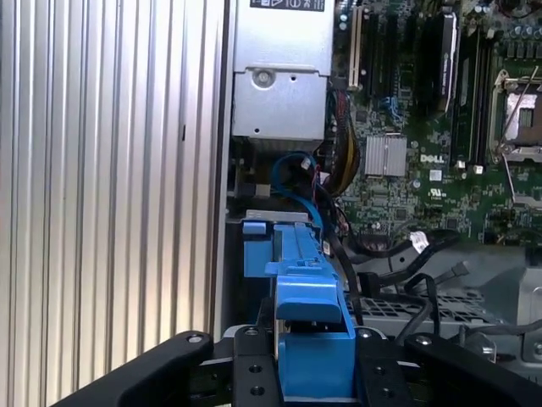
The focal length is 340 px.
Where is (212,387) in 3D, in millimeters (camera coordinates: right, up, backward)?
(-18, -56, -103)

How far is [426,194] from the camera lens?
371 mm

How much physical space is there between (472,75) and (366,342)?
0.345 meters

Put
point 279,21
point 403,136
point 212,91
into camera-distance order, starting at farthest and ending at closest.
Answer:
point 212,91, point 403,136, point 279,21

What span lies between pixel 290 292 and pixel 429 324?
24.7 cm

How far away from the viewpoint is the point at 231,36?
0.222 m

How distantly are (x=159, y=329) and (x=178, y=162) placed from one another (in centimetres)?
20.3

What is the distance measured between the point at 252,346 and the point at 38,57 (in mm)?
444

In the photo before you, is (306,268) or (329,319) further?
(306,268)

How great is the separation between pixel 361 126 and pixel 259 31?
18.1 cm

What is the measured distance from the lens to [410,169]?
36.9cm

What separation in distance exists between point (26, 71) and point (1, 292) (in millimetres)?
266

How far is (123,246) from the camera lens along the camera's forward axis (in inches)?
15.68

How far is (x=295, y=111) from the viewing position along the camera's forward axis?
227 mm

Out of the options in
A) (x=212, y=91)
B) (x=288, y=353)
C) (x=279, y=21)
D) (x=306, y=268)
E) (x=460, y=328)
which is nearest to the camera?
(x=288, y=353)

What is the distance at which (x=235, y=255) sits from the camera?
264 mm

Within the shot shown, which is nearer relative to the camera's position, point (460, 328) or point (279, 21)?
point (279, 21)

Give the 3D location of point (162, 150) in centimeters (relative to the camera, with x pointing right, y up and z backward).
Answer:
(-12.9, 6.7, -39.3)

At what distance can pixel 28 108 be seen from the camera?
389mm

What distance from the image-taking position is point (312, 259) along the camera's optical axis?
0.149 meters

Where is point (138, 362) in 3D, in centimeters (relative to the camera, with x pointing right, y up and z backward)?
(-3.8, -4.4, -9.4)

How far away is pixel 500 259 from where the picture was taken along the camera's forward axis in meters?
0.383

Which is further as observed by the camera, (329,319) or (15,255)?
(15,255)
